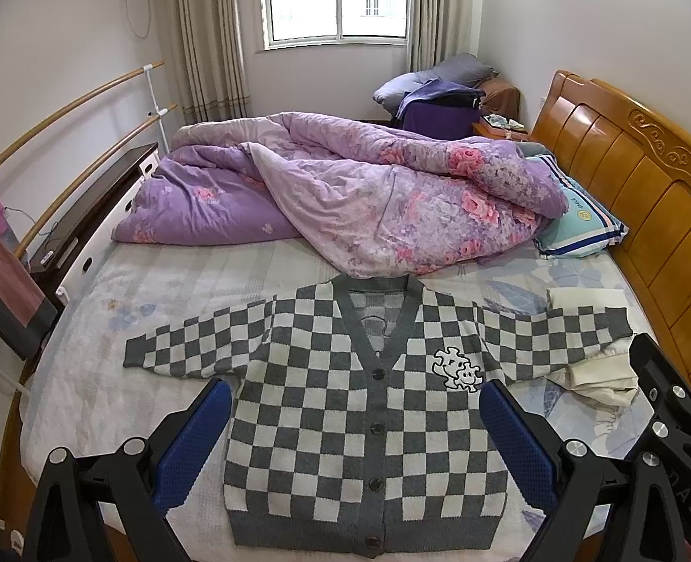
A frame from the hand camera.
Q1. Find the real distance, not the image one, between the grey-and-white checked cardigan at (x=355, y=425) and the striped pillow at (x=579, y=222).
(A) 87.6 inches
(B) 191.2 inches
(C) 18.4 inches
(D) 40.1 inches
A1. (D)

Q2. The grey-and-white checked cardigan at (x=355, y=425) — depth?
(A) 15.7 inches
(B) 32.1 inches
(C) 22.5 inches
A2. (C)

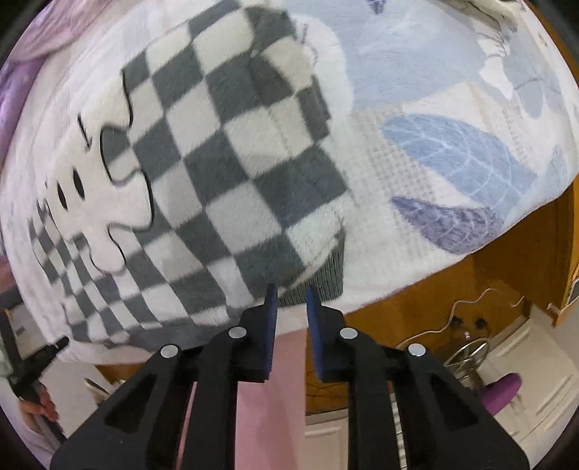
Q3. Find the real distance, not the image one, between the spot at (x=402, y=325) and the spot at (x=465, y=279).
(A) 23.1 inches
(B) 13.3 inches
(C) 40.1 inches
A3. (B)

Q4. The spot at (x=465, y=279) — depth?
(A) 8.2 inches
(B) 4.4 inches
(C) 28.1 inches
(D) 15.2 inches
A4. (C)

